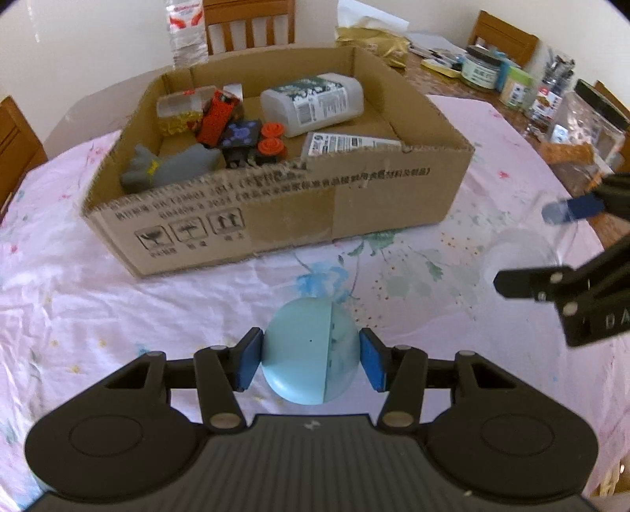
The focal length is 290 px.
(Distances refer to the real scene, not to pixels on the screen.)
From pixel 550,345 to pixel 258,213 it is 23.9 centimeters.
Measured from the camera, pixel 367,96 is 30.8 centimeters away.
Pixel 278,181 has a depth from the camera of 15.3 centimeters.
Pixel 508,349 lies at a distance from pixel 278,181 of about 19.2 centimeters.
Of the pair pixel 269,23 and pixel 258,213, the one farther out is pixel 269,23.
The actual distance between pixel 367,96 and pixel 404,508 is close to 37.0 centimeters.
The depth at pixel 508,349 is 16.9 centimeters.
Judging by eye, pixel 550,345 is 16.7 centimeters from the camera.
